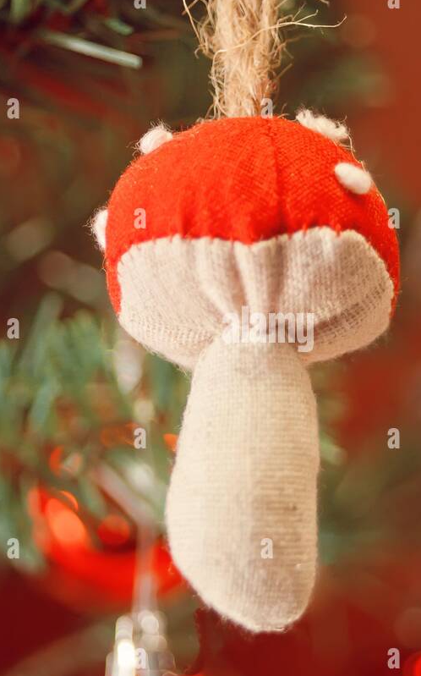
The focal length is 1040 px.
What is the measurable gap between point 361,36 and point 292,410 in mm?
499

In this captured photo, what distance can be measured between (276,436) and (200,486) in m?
0.02

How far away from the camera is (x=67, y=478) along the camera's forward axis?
36 centimetres

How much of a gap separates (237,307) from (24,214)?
10.6 inches

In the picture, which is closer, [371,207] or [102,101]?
[371,207]

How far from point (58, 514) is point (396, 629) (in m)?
0.39

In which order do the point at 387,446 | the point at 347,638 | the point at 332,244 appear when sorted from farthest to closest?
the point at 347,638 > the point at 387,446 > the point at 332,244

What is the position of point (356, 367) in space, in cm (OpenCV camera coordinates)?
(11, 2, 77)

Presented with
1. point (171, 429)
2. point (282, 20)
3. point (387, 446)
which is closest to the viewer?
point (282, 20)

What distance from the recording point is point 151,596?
384 mm

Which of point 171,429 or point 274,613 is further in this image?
point 171,429

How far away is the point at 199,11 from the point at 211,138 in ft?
0.63

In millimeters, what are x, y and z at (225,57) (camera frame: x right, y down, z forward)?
(4, -67, 252)

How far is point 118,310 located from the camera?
240 mm

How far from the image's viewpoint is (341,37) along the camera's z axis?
0.51 metres

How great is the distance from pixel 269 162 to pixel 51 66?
0.63 feet

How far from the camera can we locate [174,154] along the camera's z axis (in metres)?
0.23

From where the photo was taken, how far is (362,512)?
430 millimetres

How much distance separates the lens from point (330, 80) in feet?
1.45

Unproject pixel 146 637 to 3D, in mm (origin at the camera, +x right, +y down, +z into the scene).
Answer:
(-22, 105, 363)

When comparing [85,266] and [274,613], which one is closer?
[274,613]

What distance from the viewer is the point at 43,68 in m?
0.39

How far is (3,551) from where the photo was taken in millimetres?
371
